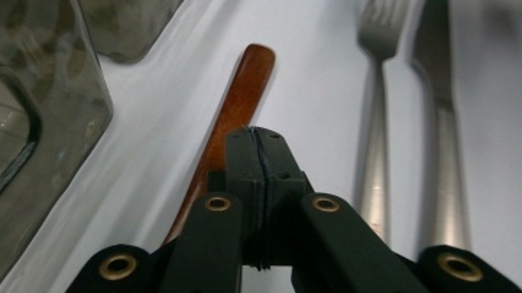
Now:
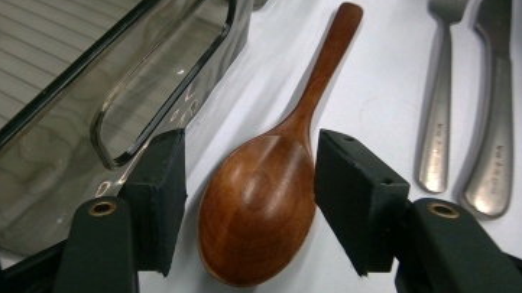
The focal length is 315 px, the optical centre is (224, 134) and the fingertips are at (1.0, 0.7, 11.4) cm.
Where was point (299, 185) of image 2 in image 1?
out of view
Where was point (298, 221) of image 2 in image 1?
out of view
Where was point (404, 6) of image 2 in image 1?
[327, 41]
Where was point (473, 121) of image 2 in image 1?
[418, 207]
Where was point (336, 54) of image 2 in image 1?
[235, 127]
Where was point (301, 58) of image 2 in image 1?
[191, 135]
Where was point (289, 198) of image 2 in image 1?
out of view
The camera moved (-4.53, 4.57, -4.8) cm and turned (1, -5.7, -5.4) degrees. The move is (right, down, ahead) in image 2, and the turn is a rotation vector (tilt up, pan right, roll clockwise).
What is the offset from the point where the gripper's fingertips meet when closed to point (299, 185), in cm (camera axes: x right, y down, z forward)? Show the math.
In image 1: out of view, so can't triangulate
Depth: about 11.3 cm
Right of the camera = (x - centre x) * depth / focal length = (299 - 224) * 11.3 / 315 = 2.7 cm
Down from the camera = (y - centre y) * depth / focal length = (185 - 134) * 11.3 / 315 = 1.8 cm
Offset = (right, down, depth) - fingertips = (2.7, 1.8, 11.3) - (1.0, 0.7, 11.4) = (1.7, 1.1, -0.1) cm
Between the fingers? maybe
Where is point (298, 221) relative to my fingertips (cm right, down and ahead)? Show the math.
In image 1: out of view, so can't triangulate
Depth: about 10.5 cm
Right of the camera = (x - centre x) * depth / focal length = (298 - 224) * 10.5 / 315 = 2.5 cm
Down from the camera = (y - centre y) * depth / focal length = (221 - 134) * 10.5 / 315 = 2.9 cm
Offset = (right, down, depth) - fingertips = (2.5, 2.9, 10.5) - (1.0, 0.7, 11.4) = (1.5, 2.2, -0.9) cm
Between the fingers? no
